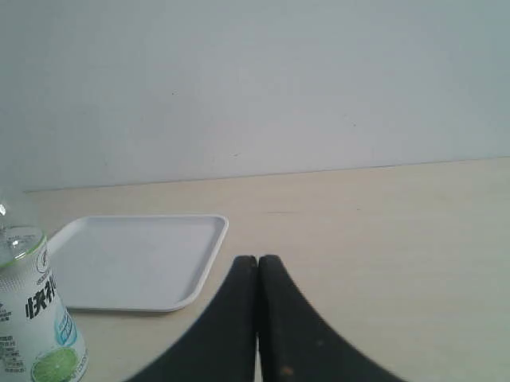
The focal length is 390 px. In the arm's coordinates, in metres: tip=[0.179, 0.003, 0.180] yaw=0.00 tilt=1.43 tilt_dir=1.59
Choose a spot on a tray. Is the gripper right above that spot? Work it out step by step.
Tray: at (136, 255)
Going straight down, the gripper lands: below the image
Error right in the image ~ -0.180 m
Error up in the image ~ 0.318 m
Image right, in the arm's axes = (cos(yaw), sin(yaw)) = (cos(0.00), sin(0.00)) = (1.000, 0.000)
Image up, in the arm's axes = (-sin(yaw), cos(yaw)) = (0.000, 1.000)
Move = error right * image right + error up * image up = -0.180 * (1.000, 0.000) + 0.318 * (0.000, 1.000) = (-0.180, 0.318) m
Target = tip + move = (0.179, 0.003) + (-0.180, 0.318) = (-0.001, 0.321) m
Length of the move = sqrt((-0.180)**2 + 0.318**2) = 0.365 m
Lined up (within 0.02 m)? 0.365 >= 0.02, so no
